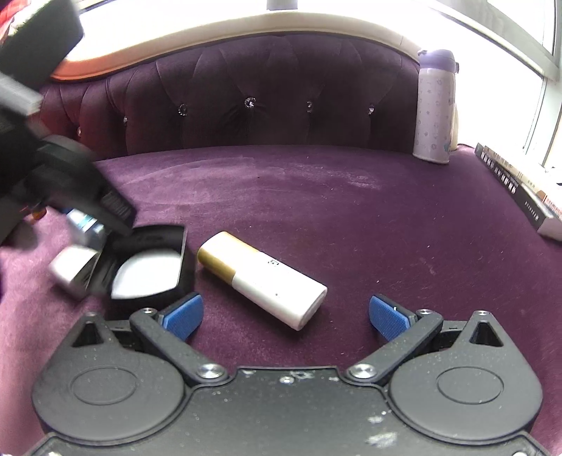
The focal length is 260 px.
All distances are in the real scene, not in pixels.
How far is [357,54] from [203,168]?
275 mm

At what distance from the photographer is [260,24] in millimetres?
292

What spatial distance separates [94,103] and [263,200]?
1.102 feet

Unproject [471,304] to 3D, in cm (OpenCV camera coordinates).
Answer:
(13.5, 5.4, 15.5)

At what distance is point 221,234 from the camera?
17.7 centimetres

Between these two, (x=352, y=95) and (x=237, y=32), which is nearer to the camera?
(x=237, y=32)

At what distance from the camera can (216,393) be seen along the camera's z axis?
0.05 metres

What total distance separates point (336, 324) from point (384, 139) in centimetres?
34.5

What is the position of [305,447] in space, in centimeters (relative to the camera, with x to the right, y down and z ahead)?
(0.3, 3.8, 3.5)

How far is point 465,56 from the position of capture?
43.0 cm

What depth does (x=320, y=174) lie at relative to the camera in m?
0.29

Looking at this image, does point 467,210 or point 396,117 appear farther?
point 396,117

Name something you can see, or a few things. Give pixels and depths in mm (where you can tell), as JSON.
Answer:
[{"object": "adapter", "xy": [84, 225]}, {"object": "white cube charger", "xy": [70, 268]}, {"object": "black box", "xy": [148, 267]}, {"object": "lilac bottle", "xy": [435, 109], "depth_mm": 318}, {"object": "purple tufted backrest", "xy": [263, 105], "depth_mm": 347}]

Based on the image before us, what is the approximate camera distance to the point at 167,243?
0.16m

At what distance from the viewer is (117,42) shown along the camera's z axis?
272 millimetres

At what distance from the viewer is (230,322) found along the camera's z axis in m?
0.14

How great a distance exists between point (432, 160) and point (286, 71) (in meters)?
0.25
